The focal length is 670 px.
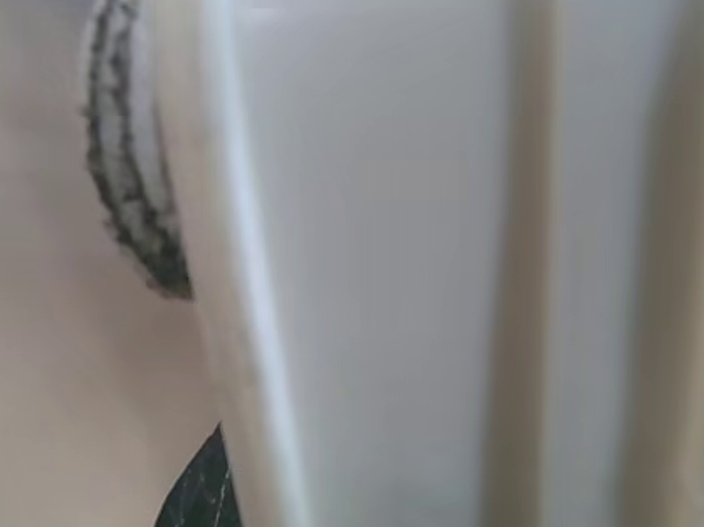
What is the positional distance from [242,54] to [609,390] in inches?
2.06

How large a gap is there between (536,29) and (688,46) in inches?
0.59

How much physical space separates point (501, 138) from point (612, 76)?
13 mm

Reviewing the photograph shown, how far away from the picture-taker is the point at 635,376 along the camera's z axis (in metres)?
0.070

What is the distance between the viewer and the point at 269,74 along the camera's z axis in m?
0.068

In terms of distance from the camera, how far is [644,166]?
0.068m

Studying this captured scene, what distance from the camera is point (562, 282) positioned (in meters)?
0.069

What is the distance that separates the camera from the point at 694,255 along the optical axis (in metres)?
0.066

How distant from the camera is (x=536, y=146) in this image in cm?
6.8

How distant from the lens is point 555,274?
0.069 m

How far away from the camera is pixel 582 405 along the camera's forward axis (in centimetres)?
7.2

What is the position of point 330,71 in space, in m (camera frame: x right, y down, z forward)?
(-0.002, -0.020, 0.069)

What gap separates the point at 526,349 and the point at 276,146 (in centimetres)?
3.4

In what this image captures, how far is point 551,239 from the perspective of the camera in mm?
69

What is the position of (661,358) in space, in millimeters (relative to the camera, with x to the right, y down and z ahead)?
(33, 10, 69)

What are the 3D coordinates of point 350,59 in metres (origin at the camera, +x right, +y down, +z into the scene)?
(0.000, -0.021, 0.069)
